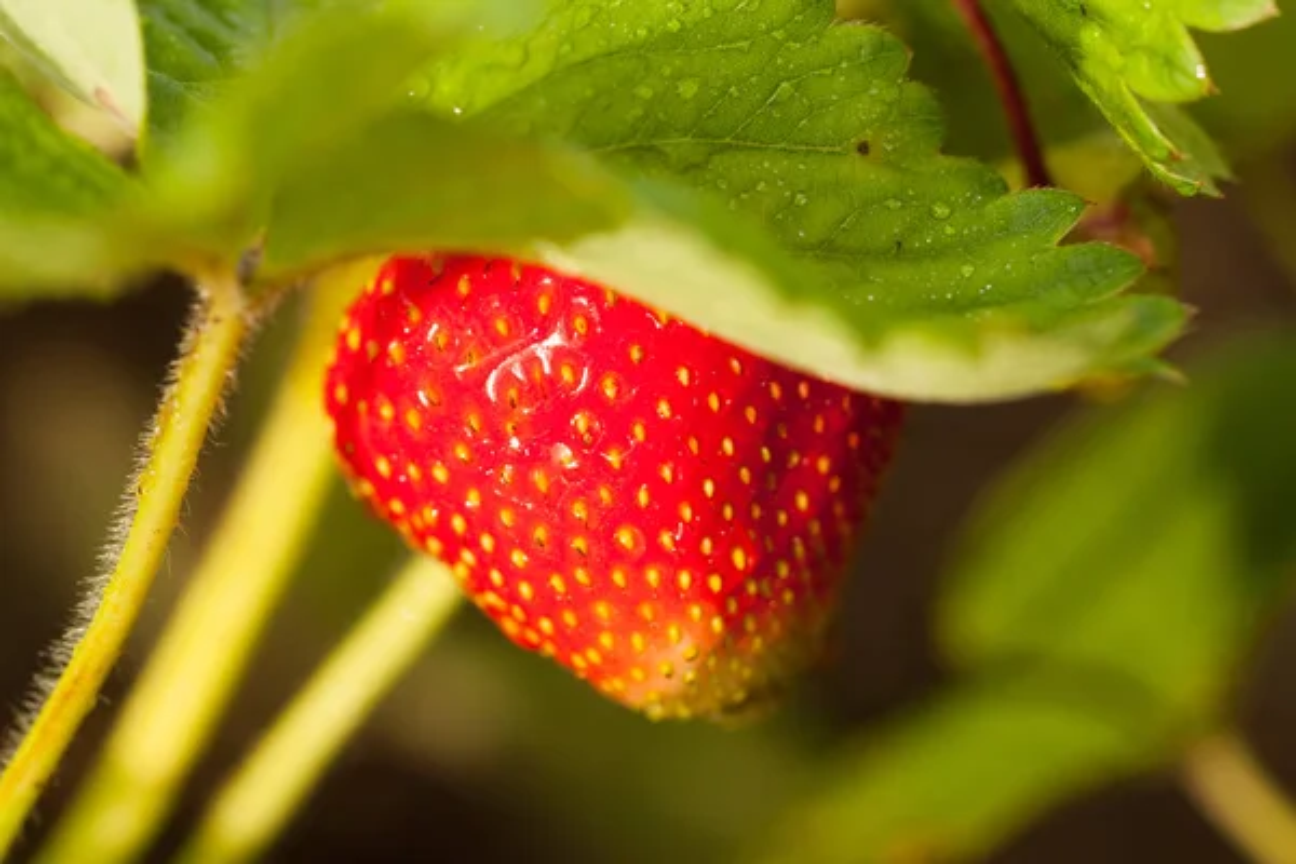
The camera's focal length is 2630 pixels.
Distance of the red strawberry at (x=608, y=474) from the lens (m)?
about 0.130 m
